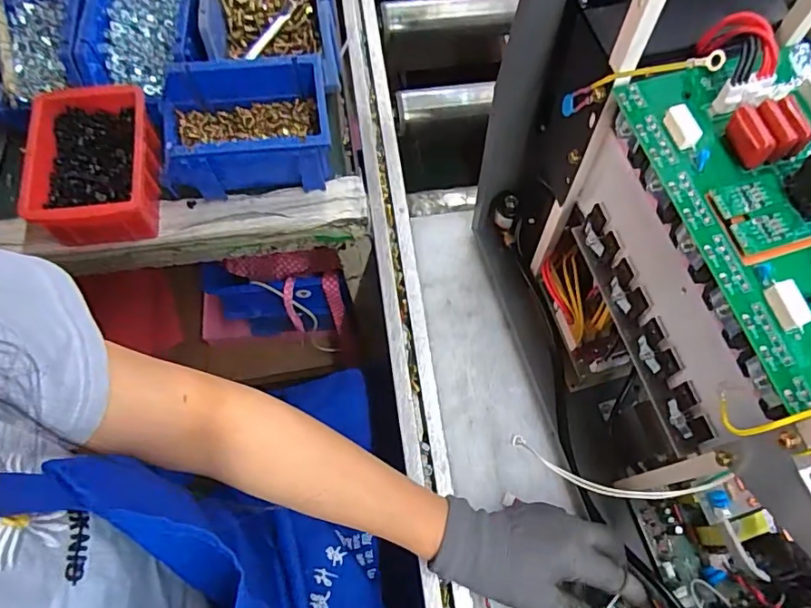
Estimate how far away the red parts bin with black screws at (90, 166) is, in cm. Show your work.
Opposite edges: (89, 87), (89, 245)
Real span ≈ 14.9 cm
Apparent span = 245 - 87 = 158 px
Focal length ≈ 520 px
Distance = focal length · real span / apparent span = 520 · 14.9 / 158 = 49.0 cm
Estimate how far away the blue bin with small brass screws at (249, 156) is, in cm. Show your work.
Opposite edges: (162, 132), (333, 132)
Real span ≈ 16.5 cm
Apparent span = 333 - 162 = 171 px
Distance = focal length · real span / apparent span = 520 · 16.5 / 171 = 50.2 cm
